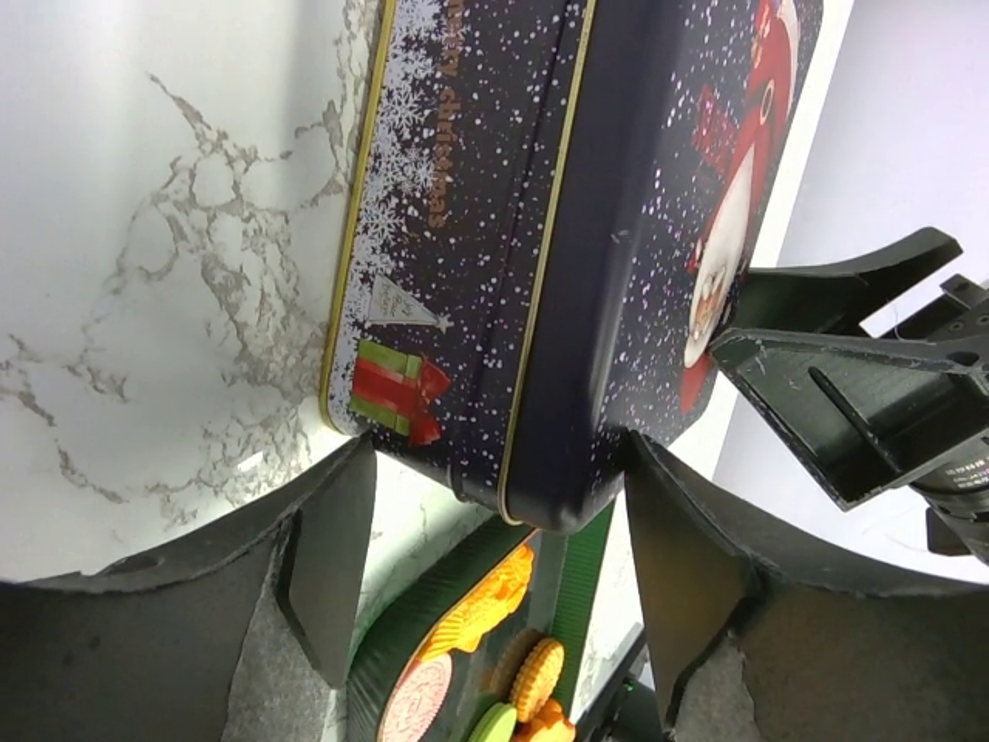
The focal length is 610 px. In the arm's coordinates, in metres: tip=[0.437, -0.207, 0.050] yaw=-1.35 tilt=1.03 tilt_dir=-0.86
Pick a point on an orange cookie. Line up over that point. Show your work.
Orange cookie: pixel (536, 679)
Where the gripper would land: (496, 448)
Offset right in the picture ≈ 0.091 m
Offset up in the picture ≈ -0.217 m
Picture right, in the arm's axes = (cos(yaw), sin(yaw)) = (cos(-1.35), sin(-1.35)) = (0.219, -0.976)
Picture up, in the arm's axes = (-sin(yaw), cos(yaw)) = (0.976, 0.219)
Move = offset right * picture right + offset up * picture up = 0.091 * (0.219, -0.976) + (-0.217) * (0.976, 0.219) = (-0.192, -0.136) m
New position = tip + move = (0.437, -0.207) + (-0.192, -0.136) = (0.245, -0.343) m
Distance to move = sqrt((-0.192)^2 + (-0.136)^2) = 0.235 m
Already lined up (within 0.02 m)? 0.235 >= 0.02, so no
